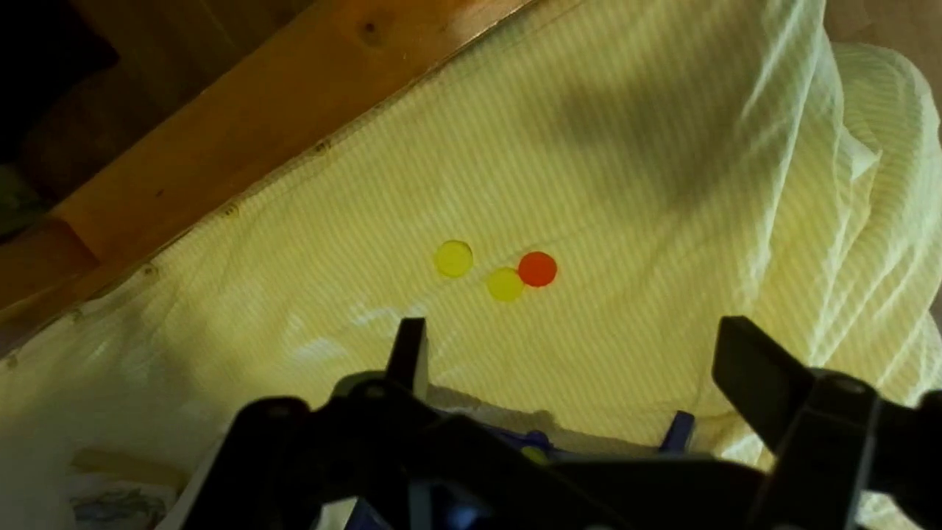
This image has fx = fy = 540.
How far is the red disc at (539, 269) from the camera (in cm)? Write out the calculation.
Actual size ≈ 3.3 cm
Endpoints: (517, 269), (556, 269)
Size in pixels = 556 − 517 = 39 px
Distance from the camera = focal length × actual size / size in pixels = 540 × 3.3 / 39 = 45.7 cm
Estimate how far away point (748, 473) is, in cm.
9.3
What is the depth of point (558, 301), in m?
0.472
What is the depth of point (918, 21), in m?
0.833
